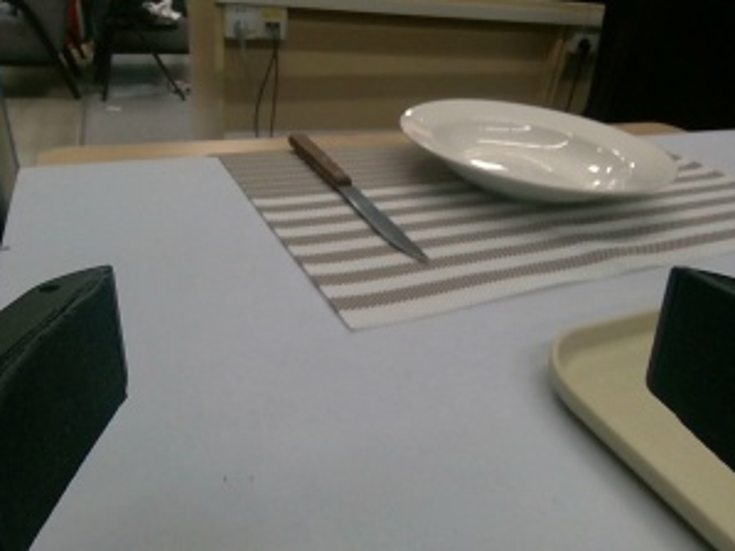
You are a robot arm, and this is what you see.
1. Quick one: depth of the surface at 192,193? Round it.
It's 0.36 meters away.
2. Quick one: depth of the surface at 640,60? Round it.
It's 1.45 meters away.
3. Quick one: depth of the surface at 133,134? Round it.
It's 2.48 meters away.
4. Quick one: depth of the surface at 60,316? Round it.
It's 0.07 meters away.
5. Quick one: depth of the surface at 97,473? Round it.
It's 0.17 meters away.
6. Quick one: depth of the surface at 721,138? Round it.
It's 0.66 meters away.
